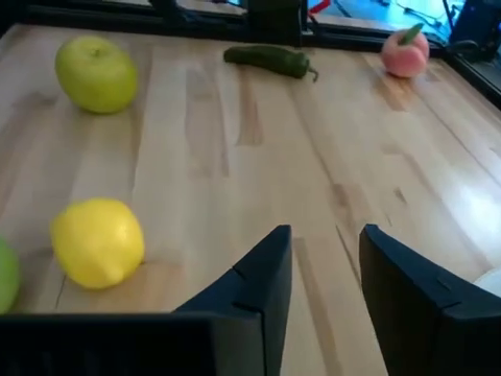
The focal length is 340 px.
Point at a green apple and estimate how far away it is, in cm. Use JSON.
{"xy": [95, 67], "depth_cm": 34.1}
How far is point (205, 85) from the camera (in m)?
0.460
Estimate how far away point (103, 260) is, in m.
0.213
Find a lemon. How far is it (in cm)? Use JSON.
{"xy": [95, 229], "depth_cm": 21.2}
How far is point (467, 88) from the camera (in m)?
0.618
